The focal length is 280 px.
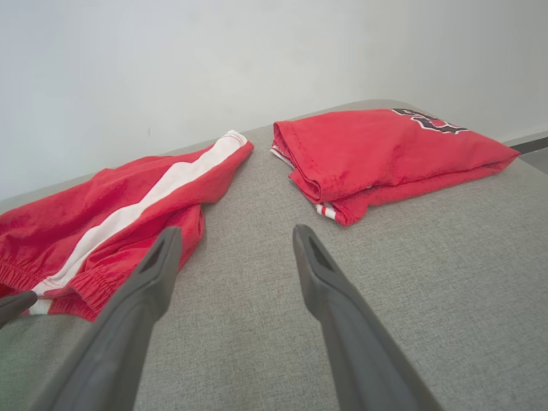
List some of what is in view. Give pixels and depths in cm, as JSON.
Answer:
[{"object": "garment", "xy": [109, 228], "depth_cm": 23.7}]

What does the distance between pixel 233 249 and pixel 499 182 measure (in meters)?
0.26

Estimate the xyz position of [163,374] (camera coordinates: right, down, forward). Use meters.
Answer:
(-0.076, 0.117, 0.176)

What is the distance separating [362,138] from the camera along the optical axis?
0.31 meters

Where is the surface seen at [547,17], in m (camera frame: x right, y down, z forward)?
(0.607, -0.418, 0.654)

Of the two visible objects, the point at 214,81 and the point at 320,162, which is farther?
the point at 214,81

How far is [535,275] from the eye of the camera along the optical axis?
0.665 feet

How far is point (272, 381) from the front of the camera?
0.17 meters

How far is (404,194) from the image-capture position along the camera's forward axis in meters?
0.27

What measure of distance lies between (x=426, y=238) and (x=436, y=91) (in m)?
0.60

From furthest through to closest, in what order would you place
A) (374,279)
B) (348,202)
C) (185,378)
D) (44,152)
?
(44,152) > (348,202) > (374,279) > (185,378)

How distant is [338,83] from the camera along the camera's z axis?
64.3cm

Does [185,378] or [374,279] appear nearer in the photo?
[185,378]

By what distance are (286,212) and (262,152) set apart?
13.9 cm

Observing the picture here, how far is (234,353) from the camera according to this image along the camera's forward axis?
182 millimetres

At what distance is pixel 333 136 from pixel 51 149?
24.19 inches

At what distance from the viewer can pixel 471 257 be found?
0.22m

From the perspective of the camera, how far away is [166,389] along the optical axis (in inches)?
6.65
